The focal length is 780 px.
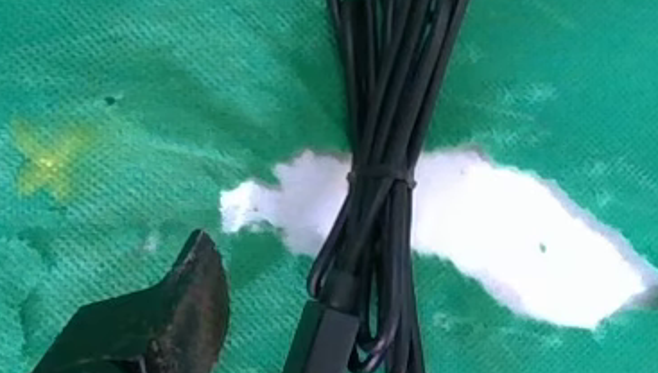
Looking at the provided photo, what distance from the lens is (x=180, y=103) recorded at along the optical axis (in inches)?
7.03

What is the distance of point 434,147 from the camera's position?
0.621 feet

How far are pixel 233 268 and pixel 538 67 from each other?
9.0cm

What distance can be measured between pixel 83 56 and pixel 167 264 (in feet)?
0.16

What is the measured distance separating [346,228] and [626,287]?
0.08m

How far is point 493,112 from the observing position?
7.57 inches

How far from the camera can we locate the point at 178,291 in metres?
0.13

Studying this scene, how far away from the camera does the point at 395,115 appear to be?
0.17 metres

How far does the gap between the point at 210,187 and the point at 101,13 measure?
4.4 cm

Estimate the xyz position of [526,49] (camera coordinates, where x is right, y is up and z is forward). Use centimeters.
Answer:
(5.0, 3.5, 19.5)

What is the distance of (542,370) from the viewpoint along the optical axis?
0.19 metres

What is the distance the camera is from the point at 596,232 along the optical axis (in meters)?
0.20

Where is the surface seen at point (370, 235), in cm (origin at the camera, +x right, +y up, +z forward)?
(0.9, -1.1, 17.0)

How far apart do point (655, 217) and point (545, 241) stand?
32 mm

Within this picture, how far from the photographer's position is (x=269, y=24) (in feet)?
0.60

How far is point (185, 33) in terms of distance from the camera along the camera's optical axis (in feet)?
0.59

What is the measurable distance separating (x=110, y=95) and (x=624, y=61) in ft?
0.42

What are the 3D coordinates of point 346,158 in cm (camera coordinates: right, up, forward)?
(0.5, 0.6, 18.6)
